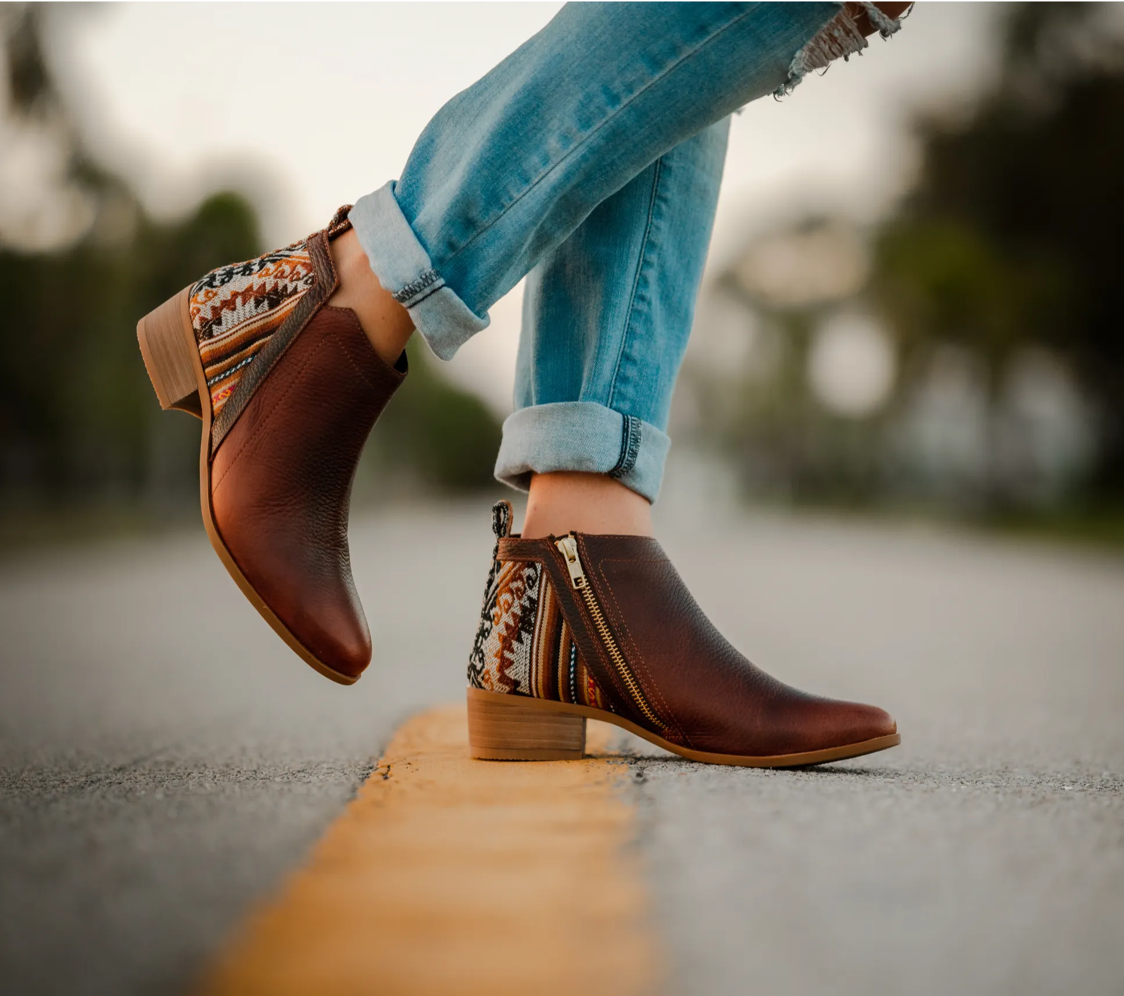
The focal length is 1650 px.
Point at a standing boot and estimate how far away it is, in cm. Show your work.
Location: (633, 663)
Opposite edges: (481, 613), (892, 744)
Apparent size = √((892 - 481)² + (744 - 613)²) = 431 px
True size ≈ 26.5 cm
Distance from the camera = focal length × true size / apparent size = 1650 × 26.5 / 431 = 101.5 cm
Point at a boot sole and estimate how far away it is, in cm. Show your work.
Location: (569, 735)
Opposite edges: (471, 722), (896, 745)
Apparent size = √((896 - 471)² + (745 - 722)²) = 426 px
True size ≈ 26.6 cm
Distance from the camera = focal length × true size / apparent size = 1650 × 26.6 / 426 = 103.0 cm
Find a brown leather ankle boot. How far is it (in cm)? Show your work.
Location: (279, 434)
Opposite edges: (249, 262), (323, 673)
Apparent size = √((323 - 249)² + (673 - 262)²) = 418 px
True size ≈ 25.0 cm
Distance from the camera = focal length × true size / apparent size = 1650 × 25.0 / 418 = 98.7 cm
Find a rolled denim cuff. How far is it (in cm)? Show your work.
Location: (412, 273)
Opposite edges: (361, 197), (460, 345)
Apparent size = √((460 - 361)² + (345 - 197)²) = 178 px
True size ≈ 10.4 cm
Distance from the camera = focal length × true size / apparent size = 1650 × 10.4 / 178 = 96.4 cm
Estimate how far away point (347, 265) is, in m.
0.988
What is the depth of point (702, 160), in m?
1.079
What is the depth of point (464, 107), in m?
0.983
